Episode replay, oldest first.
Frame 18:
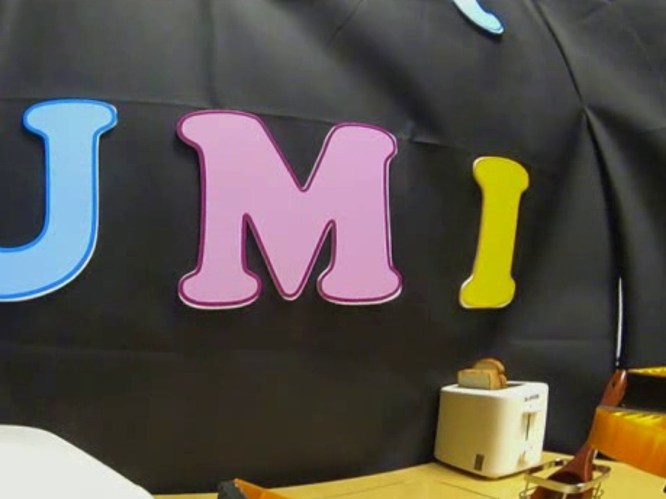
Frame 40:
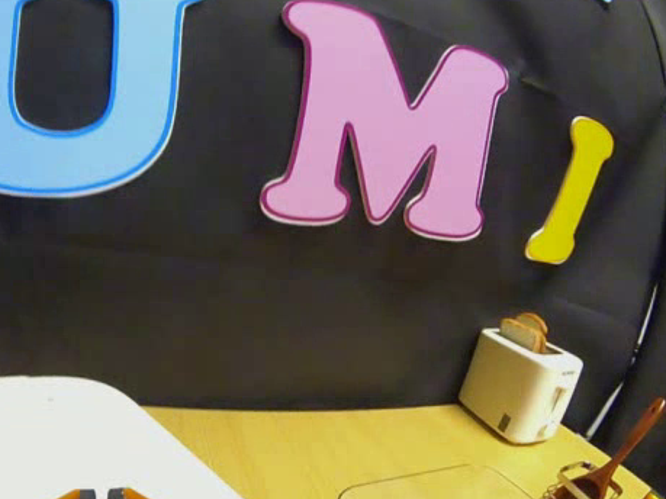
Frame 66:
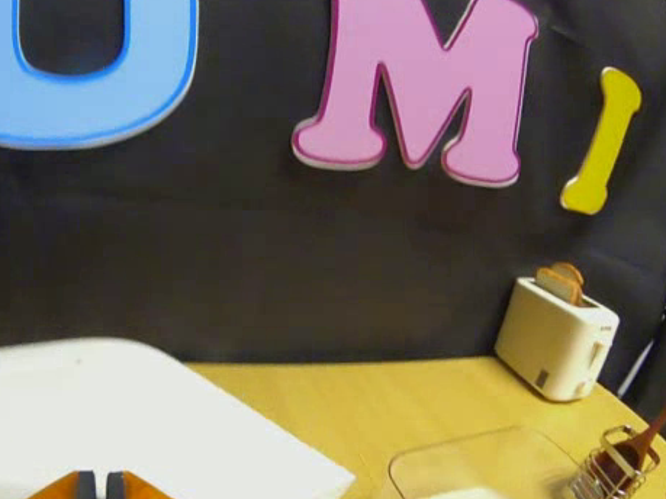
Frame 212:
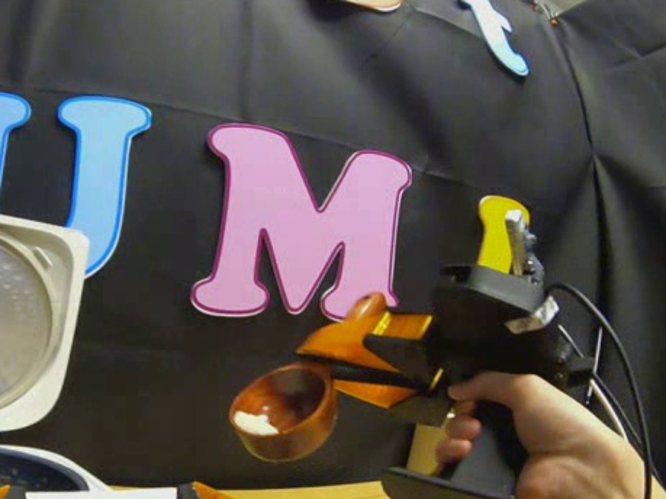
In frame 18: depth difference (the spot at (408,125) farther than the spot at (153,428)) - 20.0 cm.
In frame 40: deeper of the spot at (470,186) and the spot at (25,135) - The spot at (470,186).
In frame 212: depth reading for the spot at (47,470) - 29.8 cm.
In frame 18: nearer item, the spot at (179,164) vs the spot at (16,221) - The spot at (16,221).
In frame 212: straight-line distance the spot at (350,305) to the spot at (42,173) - 50.3 cm.
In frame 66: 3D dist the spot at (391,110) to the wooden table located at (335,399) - 42.4 cm.
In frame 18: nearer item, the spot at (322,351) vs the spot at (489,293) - The spot at (322,351).
